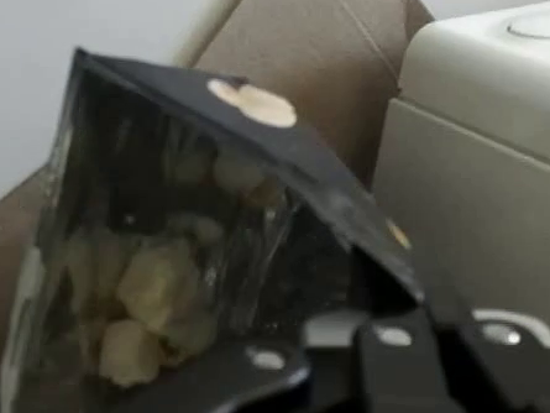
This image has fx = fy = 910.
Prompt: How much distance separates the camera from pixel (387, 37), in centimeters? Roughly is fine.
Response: It's roughly 32 cm from the lens.

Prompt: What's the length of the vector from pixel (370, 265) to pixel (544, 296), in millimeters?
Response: Roughly 142 mm in a straight line.

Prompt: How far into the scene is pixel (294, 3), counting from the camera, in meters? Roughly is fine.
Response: I'd say 0.29 m.

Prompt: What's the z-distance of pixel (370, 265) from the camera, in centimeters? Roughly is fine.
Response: Its depth is about 15 cm.

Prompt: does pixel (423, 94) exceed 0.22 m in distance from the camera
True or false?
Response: true

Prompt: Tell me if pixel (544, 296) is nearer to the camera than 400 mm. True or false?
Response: true

